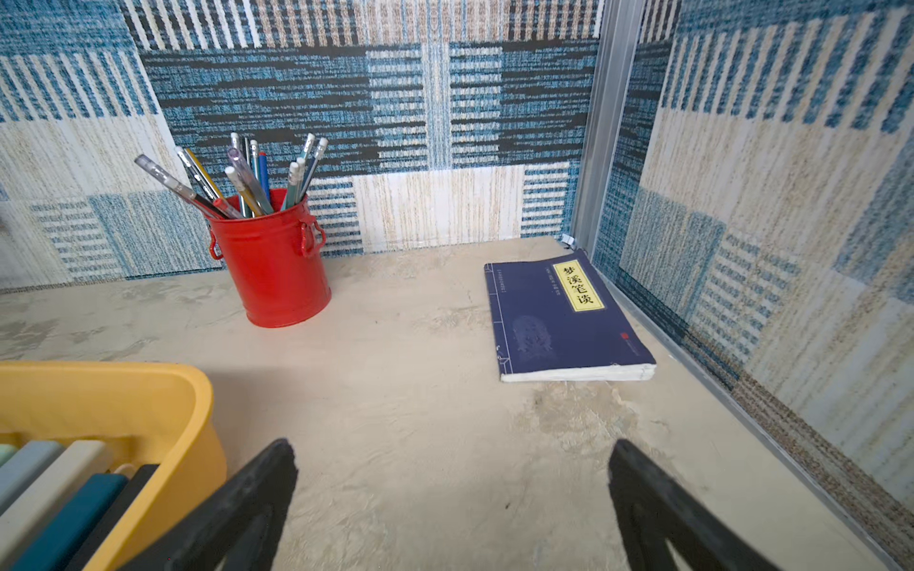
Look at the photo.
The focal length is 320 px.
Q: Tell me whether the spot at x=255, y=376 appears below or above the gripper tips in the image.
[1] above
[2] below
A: 1
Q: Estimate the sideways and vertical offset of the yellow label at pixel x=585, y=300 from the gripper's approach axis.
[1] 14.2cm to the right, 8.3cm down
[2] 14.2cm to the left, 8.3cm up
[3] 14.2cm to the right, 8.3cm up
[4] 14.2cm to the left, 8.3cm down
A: 1
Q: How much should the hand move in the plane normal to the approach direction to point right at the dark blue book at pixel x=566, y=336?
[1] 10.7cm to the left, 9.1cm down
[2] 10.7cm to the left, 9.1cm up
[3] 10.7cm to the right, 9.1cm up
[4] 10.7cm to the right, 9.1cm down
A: 4
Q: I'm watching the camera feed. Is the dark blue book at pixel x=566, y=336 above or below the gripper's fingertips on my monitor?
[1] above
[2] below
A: 1
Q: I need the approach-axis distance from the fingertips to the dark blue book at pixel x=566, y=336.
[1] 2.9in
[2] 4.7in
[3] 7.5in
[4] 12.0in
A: 3
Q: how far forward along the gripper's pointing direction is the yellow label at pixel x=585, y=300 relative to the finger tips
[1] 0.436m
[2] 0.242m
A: 2
